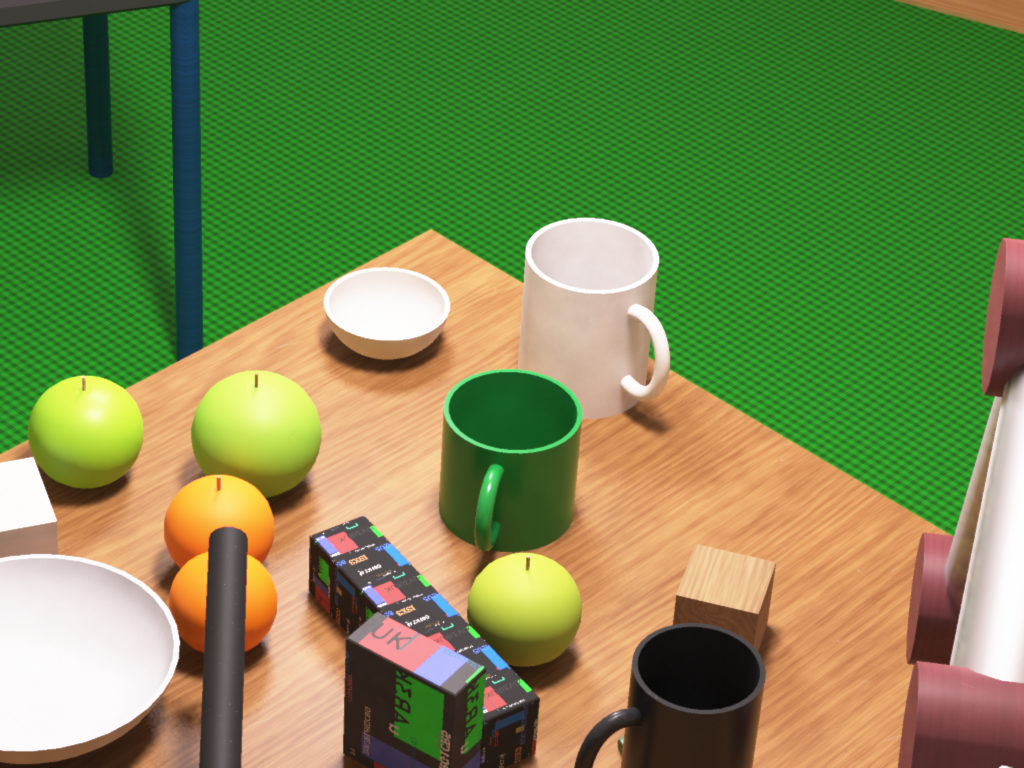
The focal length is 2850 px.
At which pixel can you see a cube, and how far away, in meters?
[726, 592], 1.682 meters

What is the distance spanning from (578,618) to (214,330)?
138.3 centimetres

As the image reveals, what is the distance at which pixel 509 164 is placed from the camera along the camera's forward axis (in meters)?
3.29

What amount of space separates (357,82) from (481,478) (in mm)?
1733

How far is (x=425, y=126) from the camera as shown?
10.986 ft

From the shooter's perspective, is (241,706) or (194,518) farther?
(194,518)

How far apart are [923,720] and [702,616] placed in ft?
1.93

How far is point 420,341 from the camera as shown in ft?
6.25

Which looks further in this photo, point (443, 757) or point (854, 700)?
point (854, 700)

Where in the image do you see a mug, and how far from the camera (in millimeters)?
(589, 322), 1844 millimeters

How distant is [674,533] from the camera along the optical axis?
5.909 ft

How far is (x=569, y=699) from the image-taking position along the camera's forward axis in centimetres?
167.3

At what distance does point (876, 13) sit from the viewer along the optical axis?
3627 mm

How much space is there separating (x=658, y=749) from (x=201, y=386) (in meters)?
0.51

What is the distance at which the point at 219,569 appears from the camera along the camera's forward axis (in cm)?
156.7

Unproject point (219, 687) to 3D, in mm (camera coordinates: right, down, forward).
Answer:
(-155, 161, 1512)

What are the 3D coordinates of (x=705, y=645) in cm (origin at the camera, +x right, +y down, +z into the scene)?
(10.6, 14.4, 156.6)

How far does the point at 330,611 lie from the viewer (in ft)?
5.64

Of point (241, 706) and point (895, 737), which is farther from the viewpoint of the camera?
point (895, 737)
